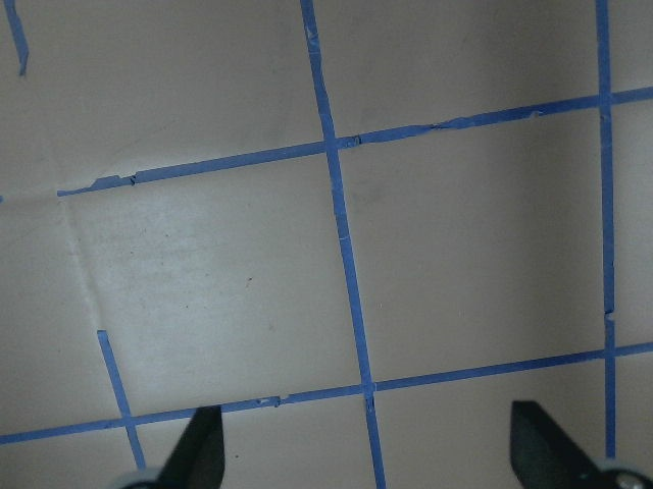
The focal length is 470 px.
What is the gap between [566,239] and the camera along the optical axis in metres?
0.436

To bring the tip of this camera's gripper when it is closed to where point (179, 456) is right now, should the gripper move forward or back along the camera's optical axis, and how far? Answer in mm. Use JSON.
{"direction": "back", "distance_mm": 44}

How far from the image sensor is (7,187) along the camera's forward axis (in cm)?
42.2

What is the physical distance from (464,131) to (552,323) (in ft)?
0.673

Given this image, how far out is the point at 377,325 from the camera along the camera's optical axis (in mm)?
457

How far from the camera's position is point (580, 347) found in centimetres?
46.2

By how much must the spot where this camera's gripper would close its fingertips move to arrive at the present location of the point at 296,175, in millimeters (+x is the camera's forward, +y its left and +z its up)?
(262, 43, 119)

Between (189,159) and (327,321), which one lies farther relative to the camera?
(327,321)

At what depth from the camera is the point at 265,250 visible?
0.438 metres

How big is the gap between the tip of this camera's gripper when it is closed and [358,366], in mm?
314

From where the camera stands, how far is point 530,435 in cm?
13.2

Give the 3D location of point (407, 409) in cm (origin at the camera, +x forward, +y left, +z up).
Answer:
(47.8, -7.6, -17.0)

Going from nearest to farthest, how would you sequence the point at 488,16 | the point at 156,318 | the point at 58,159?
the point at 488,16
the point at 58,159
the point at 156,318

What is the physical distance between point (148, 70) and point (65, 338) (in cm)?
26.8

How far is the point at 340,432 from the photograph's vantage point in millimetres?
485

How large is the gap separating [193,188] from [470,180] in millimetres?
249

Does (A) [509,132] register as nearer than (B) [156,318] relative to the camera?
Yes

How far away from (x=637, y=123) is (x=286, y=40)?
0.312 m

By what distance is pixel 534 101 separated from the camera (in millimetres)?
406

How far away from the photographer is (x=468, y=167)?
16.53 inches

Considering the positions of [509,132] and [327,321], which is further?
[327,321]

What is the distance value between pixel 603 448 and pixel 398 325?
26.0 centimetres

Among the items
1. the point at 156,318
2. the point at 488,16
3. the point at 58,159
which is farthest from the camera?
the point at 156,318

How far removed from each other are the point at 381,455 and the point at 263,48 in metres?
0.413

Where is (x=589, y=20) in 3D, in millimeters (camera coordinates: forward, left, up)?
(390, -214, 184)

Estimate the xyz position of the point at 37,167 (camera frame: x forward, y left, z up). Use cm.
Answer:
(41.8, 26.3, 6.6)

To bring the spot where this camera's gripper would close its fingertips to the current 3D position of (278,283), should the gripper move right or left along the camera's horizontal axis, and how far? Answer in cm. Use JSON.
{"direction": "left", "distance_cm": 6.2}
